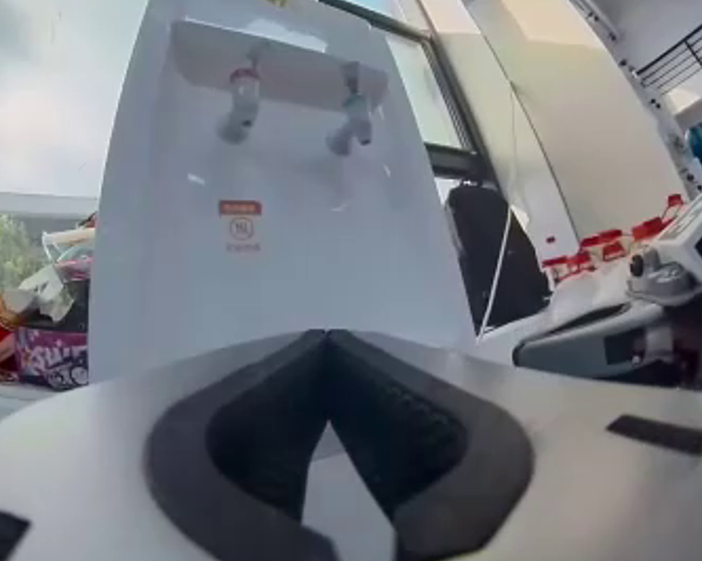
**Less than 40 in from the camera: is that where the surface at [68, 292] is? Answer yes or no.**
yes

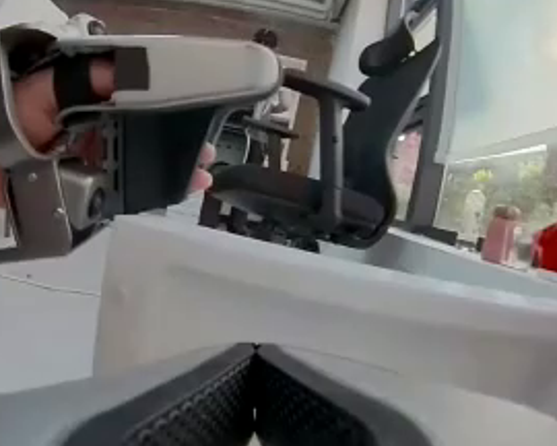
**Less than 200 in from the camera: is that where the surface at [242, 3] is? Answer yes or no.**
yes

